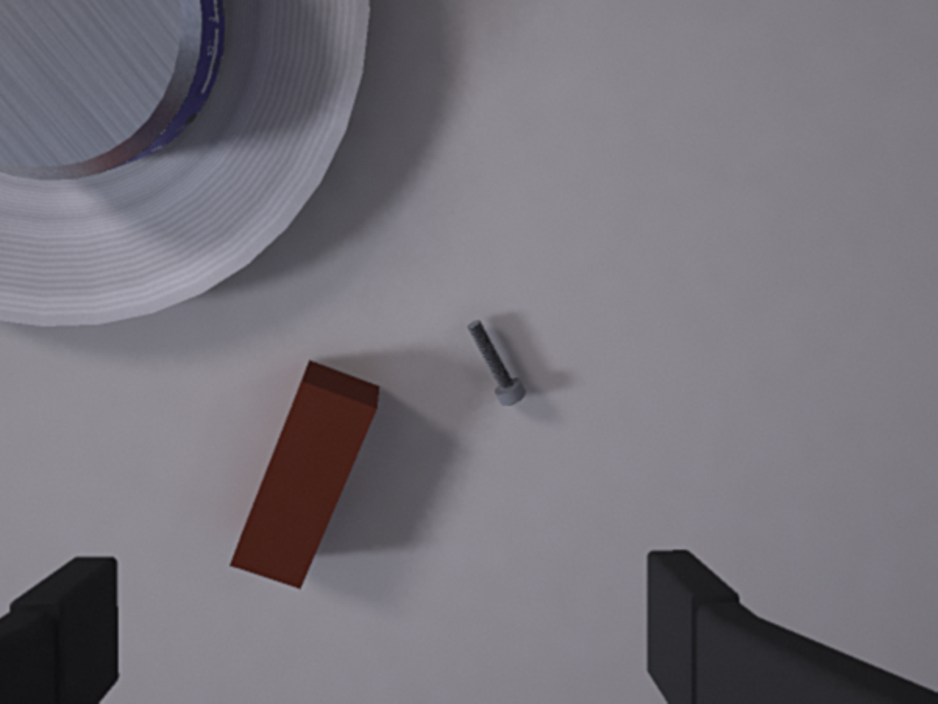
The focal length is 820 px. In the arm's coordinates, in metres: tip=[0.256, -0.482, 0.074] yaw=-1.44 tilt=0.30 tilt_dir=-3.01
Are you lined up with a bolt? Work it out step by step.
Bolt: pixel (506, 384)
Spot straight below the gripper: (400, 341)
Error right in the image ≈ 0.035 m
Error up in the image ≈ -0.013 m
Image right, in the arm's axes = (cos(yaw), sin(yaw)) = (cos(-1.44), sin(-1.44)) = (0.130, -0.991)
Image up, in the arm's axes = (-sin(yaw), cos(yaw)) = (0.991, 0.130)
Move = error right × image right + error up × image up = 0.035 × (0.130, -0.991) + (-0.013) × (0.991, 0.130) = (-0.008, -0.036) m
New position = tip + move = (0.256, -0.482) + (-0.008, -0.036) = (0.248, -0.518) m
Distance to move = √((-0.008)² + (-0.036)²) = 0.037 m
Lined up (within 0.02 m)? 0.037 ≥ 0.02, so no
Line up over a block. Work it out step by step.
Block: pixel (306, 475)
Spot straight below the gripper: (400, 341)
Error right in the image ≈ -0.029 m
Error up in the image ≈ -0.039 m
Image right, in the arm's axes = (cos(yaw), sin(yaw)) = (cos(-1.44), sin(-1.44)) = (0.130, -0.991)
Image up, in the arm's axes = (-sin(yaw), cos(yaw)) = (0.991, 0.130)
Move = error right × image right + error up × image up = -0.029 × (0.130, -0.991) + (-0.039) × (0.991, 0.130) = (-0.042, 0.024) m
New position = tip + move = (0.256, -0.482) + (-0.042, 0.024) = (0.214, -0.458) m
Distance to move = √((-0.042)² + 0.024²) = 0.048 m
Lined up already (within 0.02 m)? 0.048 ≥ 0.02, so no
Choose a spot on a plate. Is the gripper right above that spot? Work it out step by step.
Plate: pixel (184, 186)
Spot straight below the gripper: (400, 341)
Error right in the image ≈ -0.063 m
Error up in the image ≈ 0.053 m
Image right, in the arm's axes = (cos(yaw), sin(yaw)) = (cos(-1.44), sin(-1.44)) = (0.130, -0.991)
Image up, in the arm's axes = (-sin(yaw), cos(yaw)) = (0.991, 0.130)
Move = error right × image right + error up × image up = -0.063 × (0.130, -0.991) + 0.053 × (0.991, 0.130) = (0.044, 0.069) m
New position = tip + move = (0.256, -0.482) + (0.044, 0.069) = (0.300, -0.413) m
Distance to move = √(0.044² + 0.069²) = 0.082 m
Lined up (within 0.02 m)? 0.082 ≥ 0.02, so no
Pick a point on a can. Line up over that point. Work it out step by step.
Can: pixel (74, 58)
Spot straight below the gripper: (400, 341)
Error right in the image ≈ -0.078 m
Error up in the image ≈ 0.088 m
Image right, in the arm's axes = (cos(yaw), sin(yaw)) = (cos(-1.44), sin(-1.44)) = (0.130, -0.991)
Image up, in the arm's axes = (-sin(yaw), cos(yaw)) = (0.991, 0.130)
Move = error right × image right + error up × image up = -0.078 × (0.130, -0.991) + 0.088 × (0.991, 0.130) = (0.077, 0.089) m
New position = tip + move = (0.256, -0.482) + (0.077, 0.089) = (0.333, -0.393) m
Distance to move = √(0.077² + 0.089²) = 0.118 m
Lined up already (within 0.02 m)? 0.118 ≥ 0.02, so no
